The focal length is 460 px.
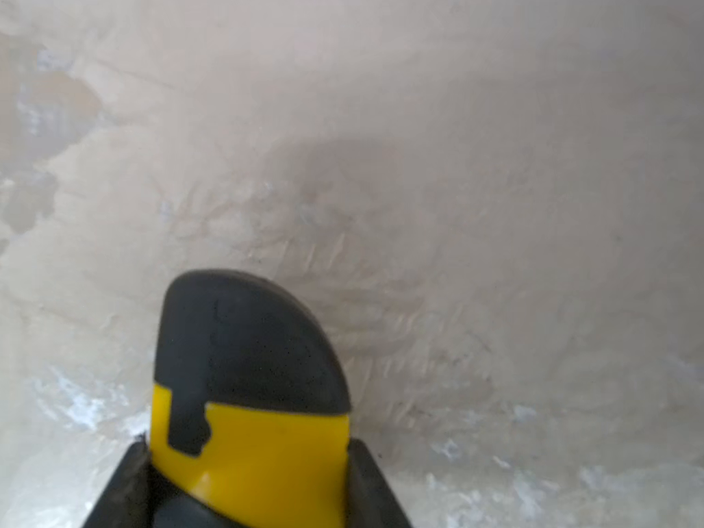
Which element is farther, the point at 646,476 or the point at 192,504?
the point at 646,476

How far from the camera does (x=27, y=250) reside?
0.119 meters

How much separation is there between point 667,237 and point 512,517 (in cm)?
7.6

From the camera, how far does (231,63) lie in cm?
12.2

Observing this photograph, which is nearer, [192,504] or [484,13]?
[192,504]

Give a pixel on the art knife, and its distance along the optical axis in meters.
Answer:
(247, 377), 0.086 meters

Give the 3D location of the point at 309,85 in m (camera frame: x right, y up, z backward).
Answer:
(-0.012, 0.046, -0.125)

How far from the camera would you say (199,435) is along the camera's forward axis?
8.2cm

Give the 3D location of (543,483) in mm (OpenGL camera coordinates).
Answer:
(45, -50, -135)

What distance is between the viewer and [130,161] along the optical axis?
121mm

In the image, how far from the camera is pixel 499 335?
0.436 ft

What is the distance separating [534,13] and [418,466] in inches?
4.51

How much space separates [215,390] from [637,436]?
108mm

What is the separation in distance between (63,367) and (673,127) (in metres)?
0.172

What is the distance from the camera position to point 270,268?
0.413ft

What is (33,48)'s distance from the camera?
116 millimetres

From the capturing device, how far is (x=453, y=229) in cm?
13.0
